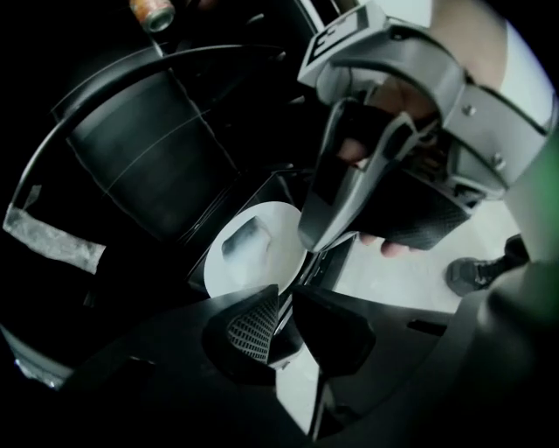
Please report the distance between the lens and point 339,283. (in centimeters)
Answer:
32.0 cm.
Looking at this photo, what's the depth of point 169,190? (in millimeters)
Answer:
238 mm.
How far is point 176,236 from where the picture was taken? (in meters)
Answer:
0.265 m.
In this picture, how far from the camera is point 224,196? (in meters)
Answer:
0.328 m.
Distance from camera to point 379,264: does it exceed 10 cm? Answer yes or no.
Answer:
Yes.
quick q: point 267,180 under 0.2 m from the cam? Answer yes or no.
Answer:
No.
